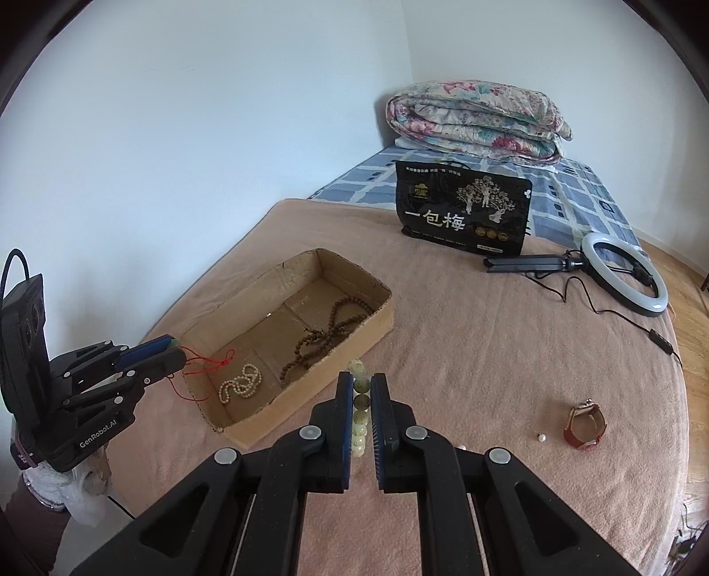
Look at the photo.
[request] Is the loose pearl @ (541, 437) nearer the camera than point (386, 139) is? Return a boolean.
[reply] true
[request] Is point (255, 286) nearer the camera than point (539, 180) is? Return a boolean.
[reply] true
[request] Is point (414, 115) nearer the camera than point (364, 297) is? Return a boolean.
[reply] false
